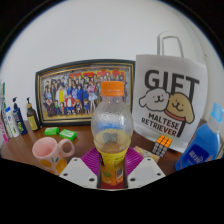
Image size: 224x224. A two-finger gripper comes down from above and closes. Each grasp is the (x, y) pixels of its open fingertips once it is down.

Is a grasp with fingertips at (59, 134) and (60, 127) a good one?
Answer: No

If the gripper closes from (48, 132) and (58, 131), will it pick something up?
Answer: No

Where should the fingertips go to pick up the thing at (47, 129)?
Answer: [[55, 135], [59, 128]]

